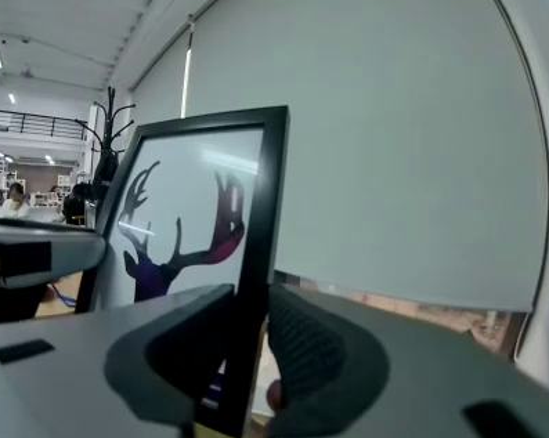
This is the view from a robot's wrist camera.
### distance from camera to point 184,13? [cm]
~109.7 centimetres

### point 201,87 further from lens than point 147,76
no

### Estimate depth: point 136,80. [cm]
~193.8 centimetres

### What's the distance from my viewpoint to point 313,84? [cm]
~68.8 centimetres

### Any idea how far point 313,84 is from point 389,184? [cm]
~46.1 centimetres

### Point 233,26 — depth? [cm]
~91.5 centimetres

